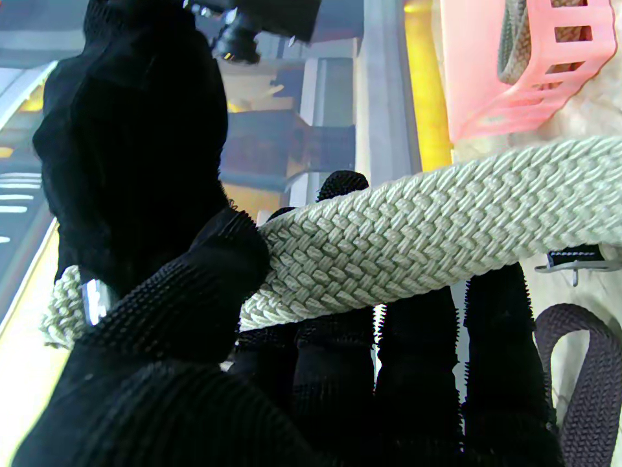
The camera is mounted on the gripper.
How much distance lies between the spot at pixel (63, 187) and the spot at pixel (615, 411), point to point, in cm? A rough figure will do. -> around 33 centimeters
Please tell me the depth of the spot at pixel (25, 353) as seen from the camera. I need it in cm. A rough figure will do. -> around 45 centimeters
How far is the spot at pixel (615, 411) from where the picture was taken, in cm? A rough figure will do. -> around 21 centimeters
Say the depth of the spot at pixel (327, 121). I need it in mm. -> around 657 millimeters
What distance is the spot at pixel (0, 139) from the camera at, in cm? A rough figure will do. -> around 67 centimeters
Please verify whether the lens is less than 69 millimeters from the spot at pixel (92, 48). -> nope
